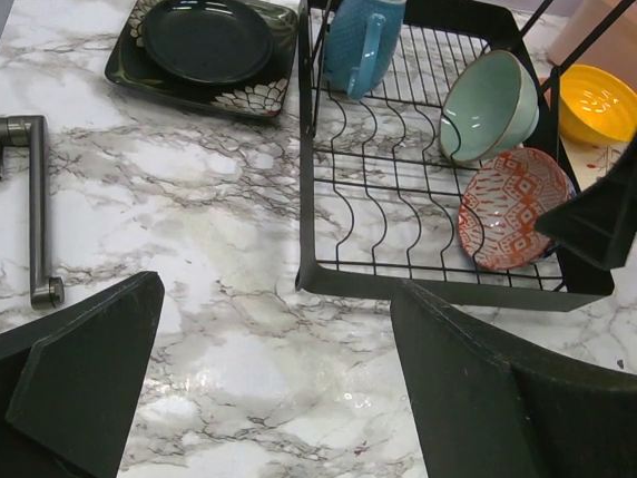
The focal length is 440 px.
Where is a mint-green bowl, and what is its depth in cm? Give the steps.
Location: (492, 104)
Endpoints: (439, 137), (532, 79)
Size in pixels = √((532 - 439)² + (137 - 79)²) = 110 px
Real size ≈ 11.6 cm
Distance from the camera = focal length × real size / size in pixels = 440 × 11.6 / 110 = 46.4 cm
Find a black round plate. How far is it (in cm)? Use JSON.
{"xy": [205, 38], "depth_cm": 50.8}
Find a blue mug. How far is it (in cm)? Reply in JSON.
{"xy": [364, 32], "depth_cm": 43.8}
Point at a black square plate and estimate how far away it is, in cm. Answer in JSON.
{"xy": [127, 66], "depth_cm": 47.1}
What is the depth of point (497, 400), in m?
0.074
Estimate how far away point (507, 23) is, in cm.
57.2
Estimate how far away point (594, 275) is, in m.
0.411
